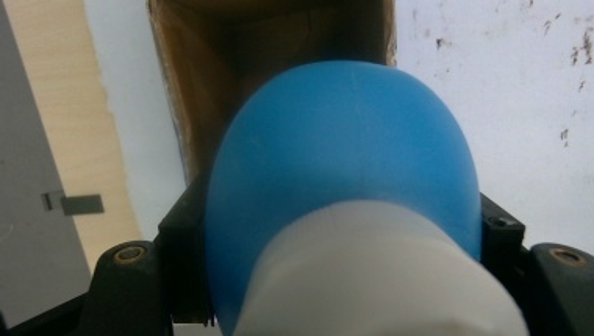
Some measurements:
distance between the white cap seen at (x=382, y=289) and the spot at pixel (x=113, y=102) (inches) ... 13.3
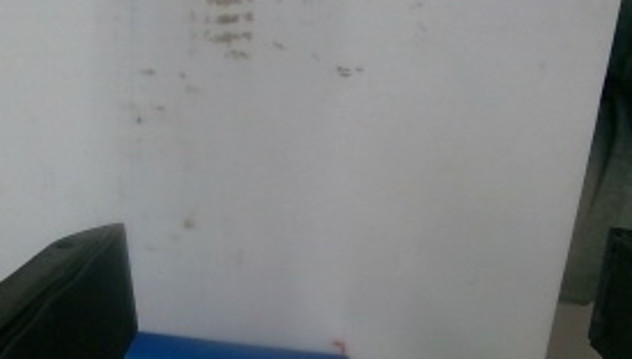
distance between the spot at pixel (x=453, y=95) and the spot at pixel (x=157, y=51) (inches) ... 7.5
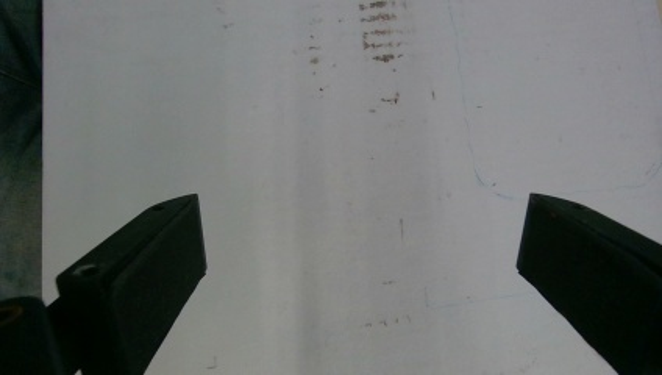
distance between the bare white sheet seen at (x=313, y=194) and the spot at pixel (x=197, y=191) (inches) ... 3.1
